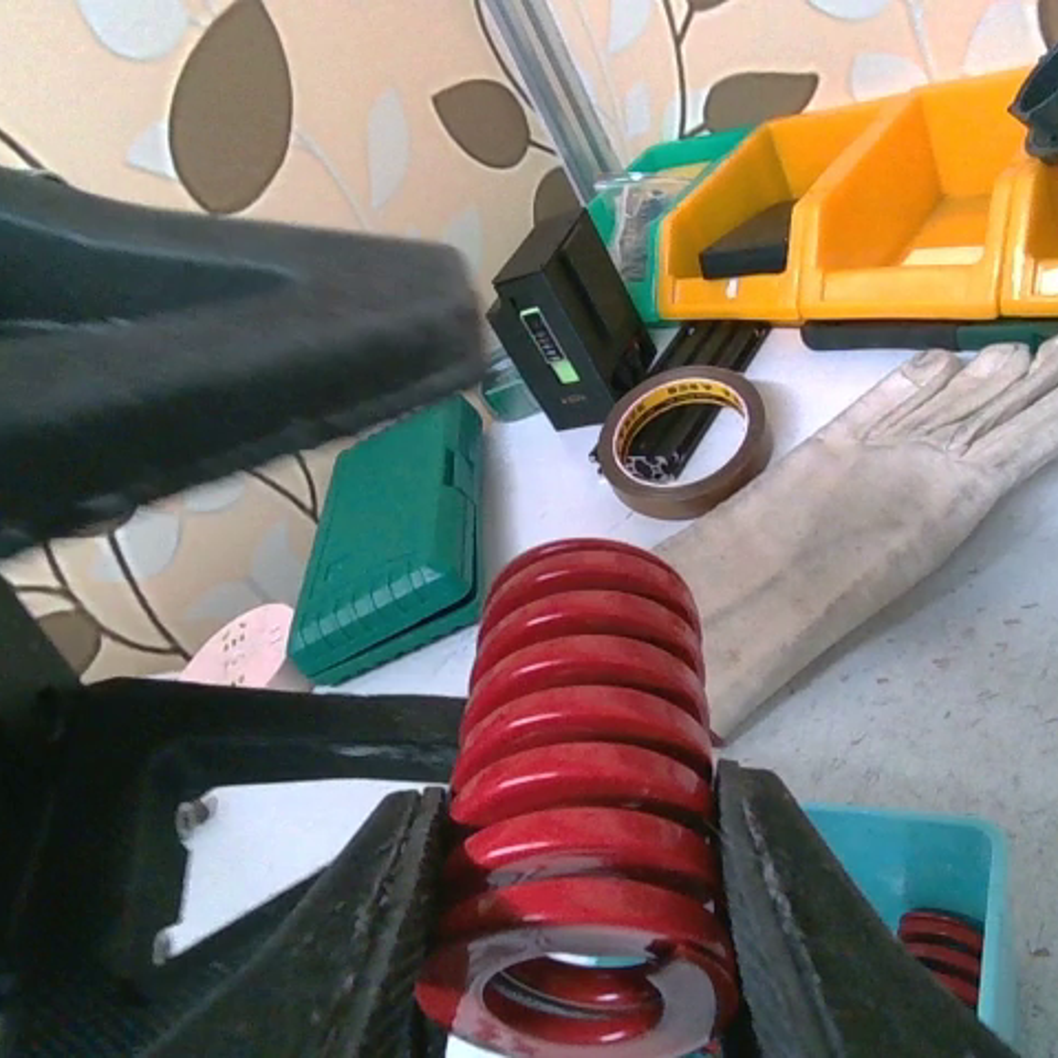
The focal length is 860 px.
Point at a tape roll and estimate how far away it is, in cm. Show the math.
Pixel: (677, 386)
Edges: (616, 489), (754, 390)
Apparent size = √((754 − 616)² + (489 − 390)²) = 170 px
Real size ≈ 9.7 cm
Depth = focal length × real size / apparent size = 860 × 9.7 / 170 = 49.1 cm
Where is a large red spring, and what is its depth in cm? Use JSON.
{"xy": [585, 942], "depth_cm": 7.5}
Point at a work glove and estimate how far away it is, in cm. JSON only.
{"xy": [873, 501], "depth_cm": 38.7}
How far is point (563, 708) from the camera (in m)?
0.088
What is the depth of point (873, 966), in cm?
5.4
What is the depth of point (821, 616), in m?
0.359
